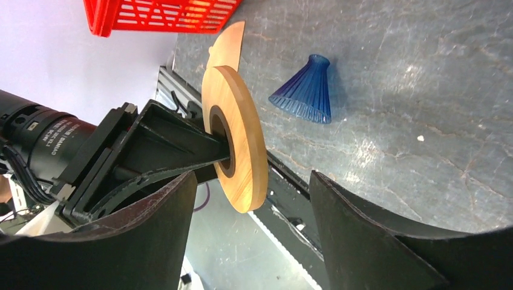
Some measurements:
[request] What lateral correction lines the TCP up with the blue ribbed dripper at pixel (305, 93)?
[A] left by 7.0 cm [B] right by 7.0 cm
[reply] B
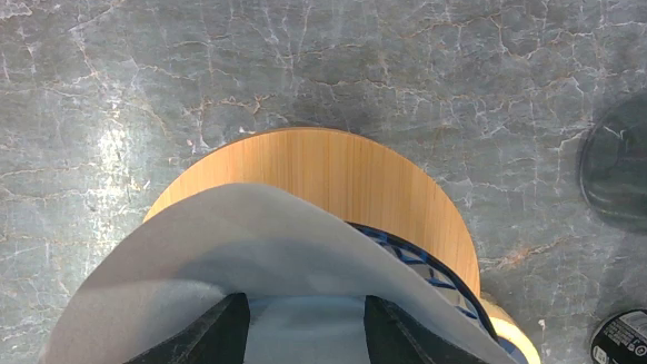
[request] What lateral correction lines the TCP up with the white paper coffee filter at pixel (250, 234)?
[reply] left by 1.3 cm
